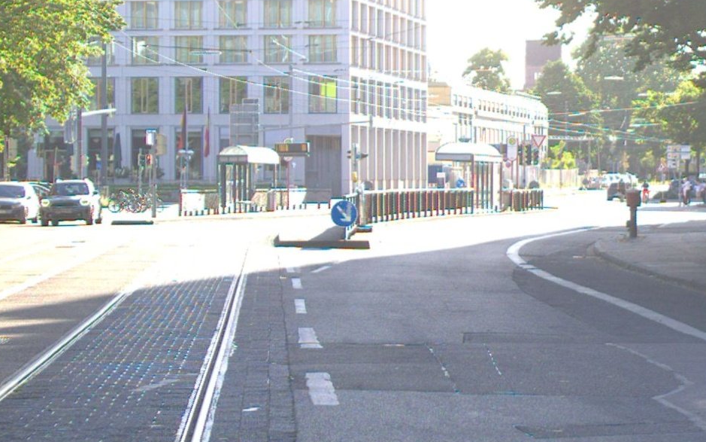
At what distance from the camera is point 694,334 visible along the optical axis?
25.8 meters

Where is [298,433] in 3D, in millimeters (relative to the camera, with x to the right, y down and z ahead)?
(-319, 1227, 15060)

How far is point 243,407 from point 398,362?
4605mm

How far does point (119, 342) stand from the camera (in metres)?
23.0

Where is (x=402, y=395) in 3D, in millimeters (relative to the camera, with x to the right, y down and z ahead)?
(344, 1201, 17894)

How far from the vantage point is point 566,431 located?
1569 centimetres

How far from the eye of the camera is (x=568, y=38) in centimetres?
5983

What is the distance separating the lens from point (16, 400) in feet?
56.5

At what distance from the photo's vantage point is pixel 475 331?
84.1 feet

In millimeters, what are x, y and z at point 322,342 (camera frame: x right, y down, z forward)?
(-284, 1097, 23540)

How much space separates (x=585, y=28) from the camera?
59.9 metres

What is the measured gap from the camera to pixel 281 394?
17.7 m

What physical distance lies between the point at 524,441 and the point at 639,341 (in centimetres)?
978

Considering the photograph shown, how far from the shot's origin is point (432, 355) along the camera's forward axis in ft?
72.2
